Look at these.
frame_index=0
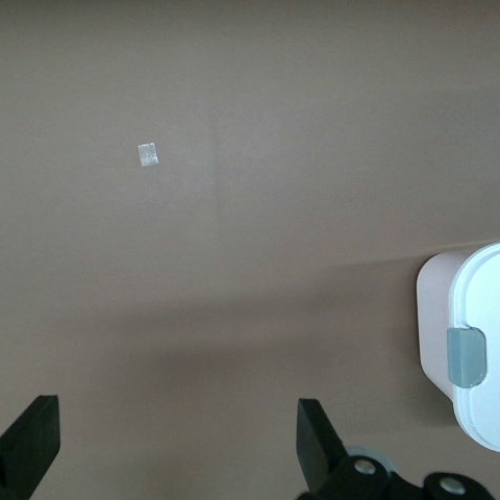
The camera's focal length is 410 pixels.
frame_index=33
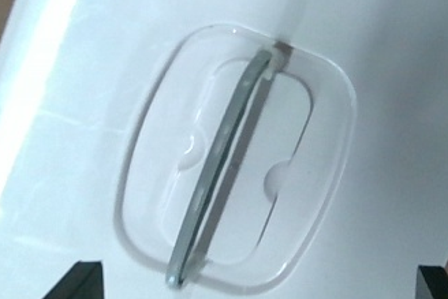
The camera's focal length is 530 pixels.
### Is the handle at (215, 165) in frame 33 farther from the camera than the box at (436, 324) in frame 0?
no

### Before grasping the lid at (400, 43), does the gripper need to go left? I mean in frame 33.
no

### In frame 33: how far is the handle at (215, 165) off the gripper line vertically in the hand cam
0.012 m up

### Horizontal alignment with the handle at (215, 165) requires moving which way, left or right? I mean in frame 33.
left

